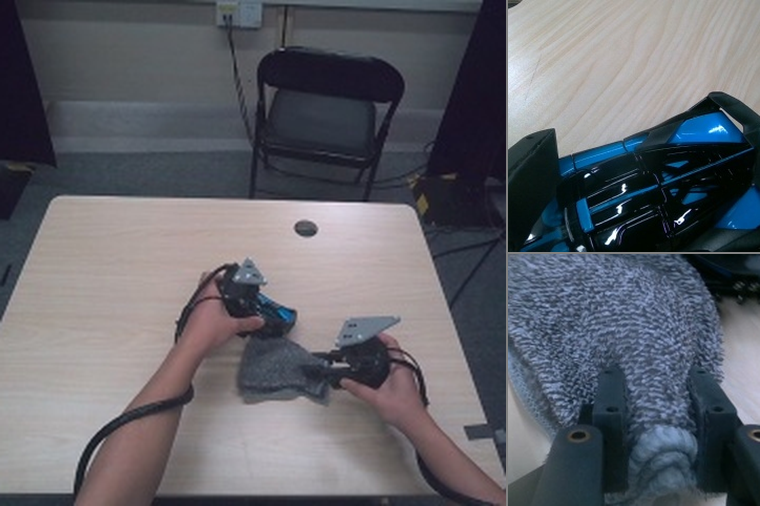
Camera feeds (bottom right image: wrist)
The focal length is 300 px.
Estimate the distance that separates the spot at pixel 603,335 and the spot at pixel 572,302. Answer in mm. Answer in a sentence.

The vector from the spot at pixel 603,335 to the spot at pixel 572,302 has a length of 20 mm.

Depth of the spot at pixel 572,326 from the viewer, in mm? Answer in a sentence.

In camera coordinates, the spot at pixel 572,326 has a depth of 101 mm.

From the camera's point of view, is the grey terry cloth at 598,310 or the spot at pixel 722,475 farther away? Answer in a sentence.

For the spot at pixel 722,475 versus the grey terry cloth at 598,310, the deeper object is the grey terry cloth at 598,310.

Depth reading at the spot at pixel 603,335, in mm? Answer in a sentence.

The spot at pixel 603,335 has a depth from the camera of 98 mm.

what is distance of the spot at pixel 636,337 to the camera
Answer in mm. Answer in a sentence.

The depth at the spot at pixel 636,337 is 94 mm.

